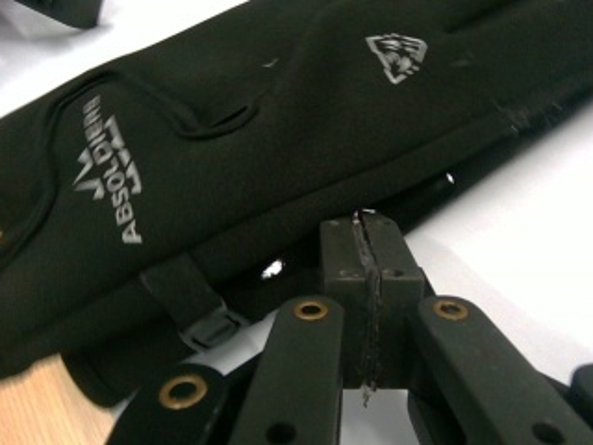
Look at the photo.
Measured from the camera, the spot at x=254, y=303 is 0.101 m away.
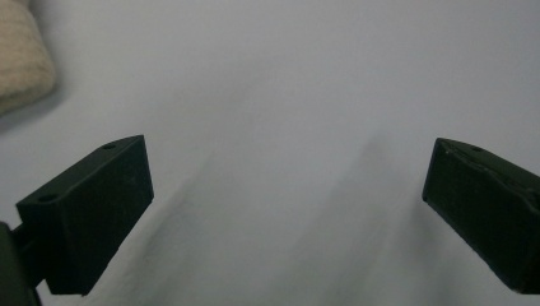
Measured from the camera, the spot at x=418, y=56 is 0.148 m away.
